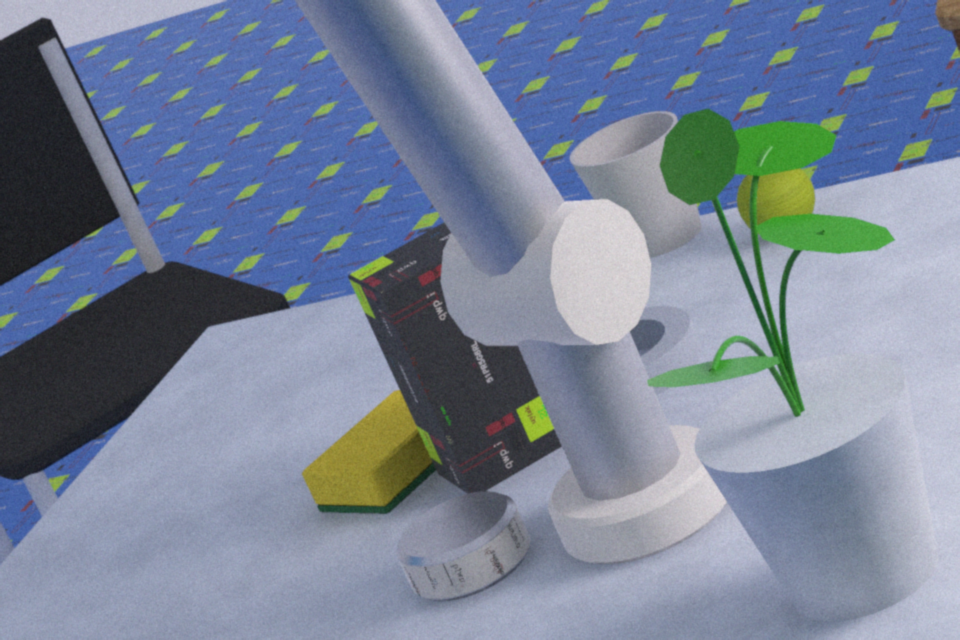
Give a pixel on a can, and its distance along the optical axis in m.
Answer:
(463, 546), 1.788 m

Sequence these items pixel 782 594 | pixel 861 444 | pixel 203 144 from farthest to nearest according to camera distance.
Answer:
1. pixel 203 144
2. pixel 782 594
3. pixel 861 444

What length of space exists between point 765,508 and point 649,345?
50.2 centimetres

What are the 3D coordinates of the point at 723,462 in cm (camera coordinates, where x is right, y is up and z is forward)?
(13.7, -8.0, 156.1)

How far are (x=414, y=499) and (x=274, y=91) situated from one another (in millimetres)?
4487

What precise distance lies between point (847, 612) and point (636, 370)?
9.41 inches

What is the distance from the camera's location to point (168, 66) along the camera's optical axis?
22.990 ft

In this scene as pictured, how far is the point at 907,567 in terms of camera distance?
5.168 ft

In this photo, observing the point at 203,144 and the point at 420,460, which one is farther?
the point at 203,144

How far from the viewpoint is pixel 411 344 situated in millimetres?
1891

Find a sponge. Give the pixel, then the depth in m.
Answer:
[371, 463], 1.967 m

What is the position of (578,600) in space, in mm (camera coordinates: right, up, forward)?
(62, -175, 1736)

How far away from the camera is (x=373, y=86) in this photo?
1.634 m

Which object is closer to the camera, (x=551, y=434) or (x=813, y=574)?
(x=813, y=574)

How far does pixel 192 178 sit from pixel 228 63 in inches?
33.11

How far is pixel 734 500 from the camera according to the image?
1.569 m

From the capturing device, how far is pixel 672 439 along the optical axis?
1.775m

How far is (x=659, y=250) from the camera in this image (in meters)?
2.200

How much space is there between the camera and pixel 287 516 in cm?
203.3
